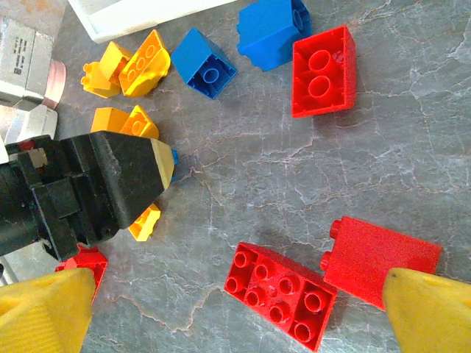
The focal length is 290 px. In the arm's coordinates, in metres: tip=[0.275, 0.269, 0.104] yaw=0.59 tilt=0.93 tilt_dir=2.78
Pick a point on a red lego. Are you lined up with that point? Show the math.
Red lego: pixel (285, 292)
Spot straight below the gripper: (314, 271)
Gap right in the image ≈ -0.019 m
Gap up in the image ≈ -0.011 m
Image right, in the arm's axes = (cos(yaw), sin(yaw)) = (cos(0.59), sin(0.59)) = (0.831, 0.556)
Image up, in the arm's axes = (-sin(yaw), cos(yaw)) = (-0.556, 0.831)
Move = gap right × image right + gap up × image up = -0.019 × (0.831, 0.556) + (-0.011) × (-0.556, 0.831) = (-0.010, -0.020) m
Goal = tip + move = (0.275, 0.269) + (-0.010, -0.020) = (0.265, 0.249) m
Length of the move = √((-0.010)² + (-0.020)²) = 0.022 m
Lined up (within 0.02 m)? 0.022 ≥ 0.02, so no
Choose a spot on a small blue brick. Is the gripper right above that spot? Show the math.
Small blue brick: pixel (200, 62)
Spot straight below the gripper: (314, 271)
Gap right in the image ≈ -0.073 m
Gap up in the image ≈ 0.144 m
Image right, in the arm's axes = (cos(yaw), sin(yaw)) = (cos(0.59), sin(0.59)) = (0.831, 0.556)
Image up, in the arm's axes = (-sin(yaw), cos(yaw)) = (-0.556, 0.831)
Move = gap right × image right + gap up × image up = -0.073 × (0.831, 0.556) + 0.144 × (-0.556, 0.831) = (-0.141, 0.079) m
Goal = tip + move = (0.275, 0.269) + (-0.141, 0.079) = (0.134, 0.348) m
Length of the move = √((-0.141)² + 0.079²) = 0.162 m
Lined up (within 0.02 m)? 0.162 ≥ 0.02, so no
